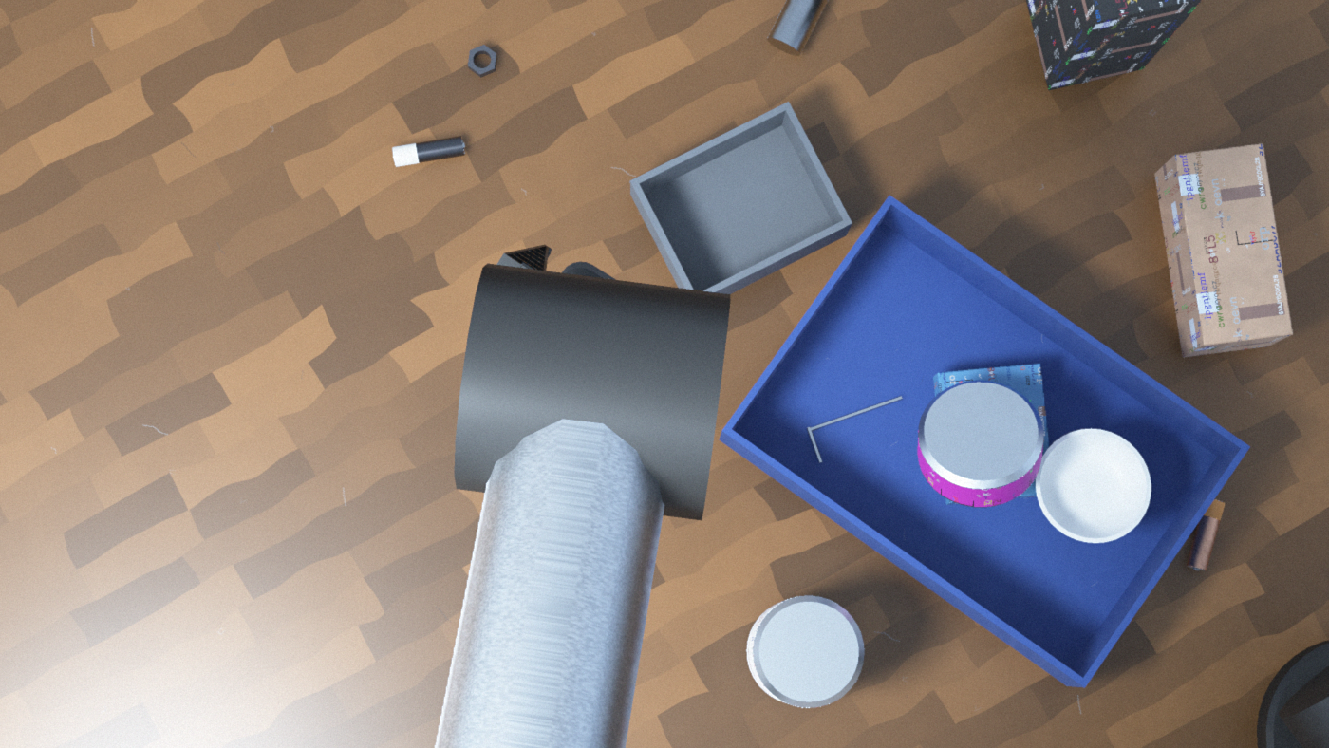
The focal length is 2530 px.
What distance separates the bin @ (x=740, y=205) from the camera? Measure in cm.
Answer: 181
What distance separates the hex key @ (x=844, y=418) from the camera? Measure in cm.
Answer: 180
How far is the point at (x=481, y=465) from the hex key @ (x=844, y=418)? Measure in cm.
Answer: 67
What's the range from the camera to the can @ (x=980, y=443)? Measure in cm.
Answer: 171
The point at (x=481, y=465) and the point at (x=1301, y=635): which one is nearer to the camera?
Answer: point at (x=481, y=465)
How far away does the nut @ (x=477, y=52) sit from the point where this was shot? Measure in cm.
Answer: 182
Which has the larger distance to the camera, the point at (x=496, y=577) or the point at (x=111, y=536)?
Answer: point at (x=111, y=536)
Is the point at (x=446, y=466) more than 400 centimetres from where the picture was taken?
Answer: No
